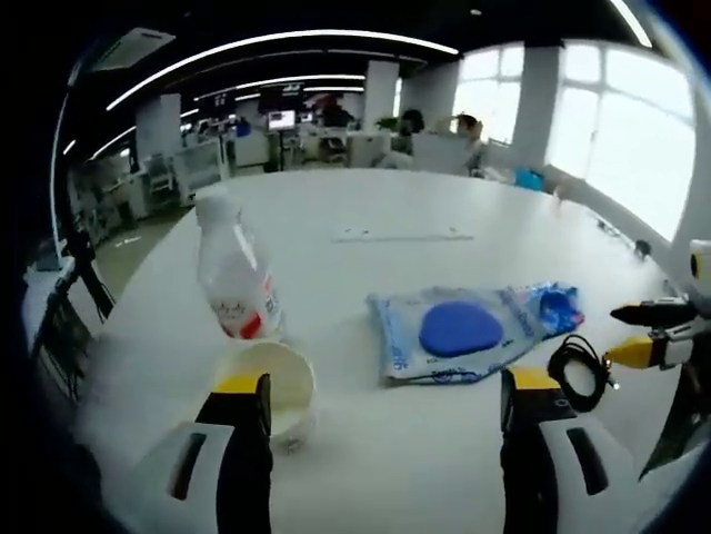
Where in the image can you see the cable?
[578, 371]

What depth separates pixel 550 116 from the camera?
1651mm

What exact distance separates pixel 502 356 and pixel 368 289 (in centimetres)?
19.4

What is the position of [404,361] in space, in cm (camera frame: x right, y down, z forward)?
(2.6, 8.6, 22.4)

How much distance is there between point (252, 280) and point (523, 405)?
6.56 inches

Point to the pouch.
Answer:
[457,334]

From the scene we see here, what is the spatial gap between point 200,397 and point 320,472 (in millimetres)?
142

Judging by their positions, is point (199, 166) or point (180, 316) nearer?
point (180, 316)

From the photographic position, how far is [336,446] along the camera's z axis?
15.8cm

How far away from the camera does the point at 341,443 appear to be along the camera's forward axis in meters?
0.161

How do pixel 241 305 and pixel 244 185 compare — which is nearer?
pixel 241 305

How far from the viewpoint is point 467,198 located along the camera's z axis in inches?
28.20

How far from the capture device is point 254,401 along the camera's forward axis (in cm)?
7.6

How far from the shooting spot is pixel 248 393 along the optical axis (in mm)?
80

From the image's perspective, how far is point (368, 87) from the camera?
4000mm

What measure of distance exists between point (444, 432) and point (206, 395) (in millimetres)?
237

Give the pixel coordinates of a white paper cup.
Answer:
[274,391]

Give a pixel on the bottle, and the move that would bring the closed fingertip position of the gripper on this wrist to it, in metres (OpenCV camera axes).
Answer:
(237, 276), offset (-0.092, -0.049, 0.012)

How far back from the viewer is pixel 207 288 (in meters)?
0.132

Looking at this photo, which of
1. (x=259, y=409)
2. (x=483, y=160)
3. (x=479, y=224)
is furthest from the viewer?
(x=483, y=160)

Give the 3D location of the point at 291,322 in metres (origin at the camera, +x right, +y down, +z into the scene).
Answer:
(-0.104, 0.056, 0.263)
